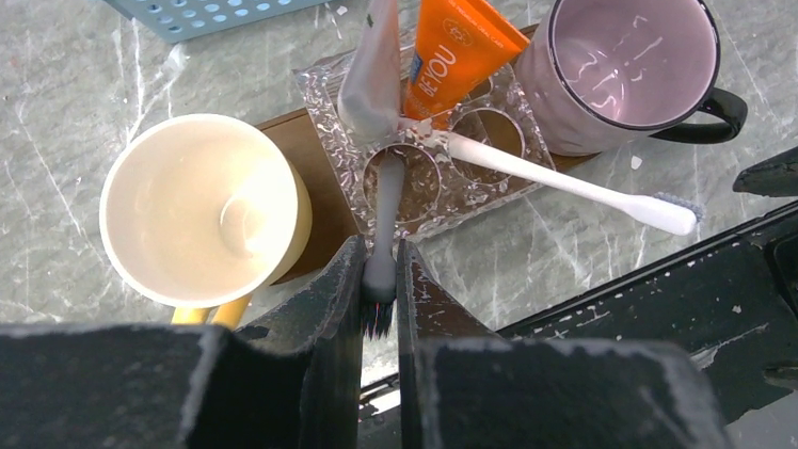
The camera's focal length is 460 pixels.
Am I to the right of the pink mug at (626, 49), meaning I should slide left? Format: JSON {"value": false}
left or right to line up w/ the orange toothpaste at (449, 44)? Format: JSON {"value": "right"}
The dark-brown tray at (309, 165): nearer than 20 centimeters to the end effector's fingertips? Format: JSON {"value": true}
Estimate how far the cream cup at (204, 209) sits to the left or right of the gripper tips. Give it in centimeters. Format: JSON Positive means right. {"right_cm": -10.8}
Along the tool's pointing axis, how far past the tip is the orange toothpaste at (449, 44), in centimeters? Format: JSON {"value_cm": 8.7}
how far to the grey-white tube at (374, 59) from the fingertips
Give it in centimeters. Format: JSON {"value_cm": 6.4}
